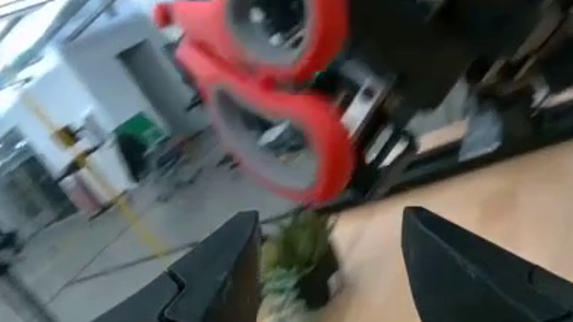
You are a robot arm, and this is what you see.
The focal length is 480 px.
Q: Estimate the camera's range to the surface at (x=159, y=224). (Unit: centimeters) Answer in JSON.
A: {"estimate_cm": 504.9}
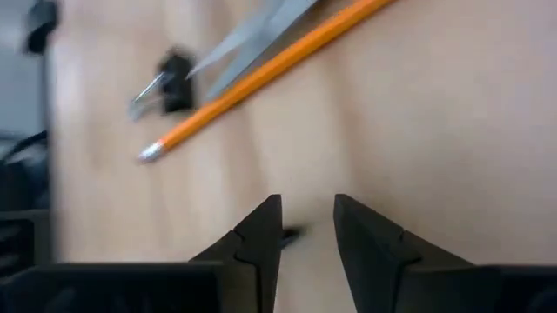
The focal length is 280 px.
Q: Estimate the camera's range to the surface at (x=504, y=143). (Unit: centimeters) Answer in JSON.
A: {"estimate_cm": 9.4}
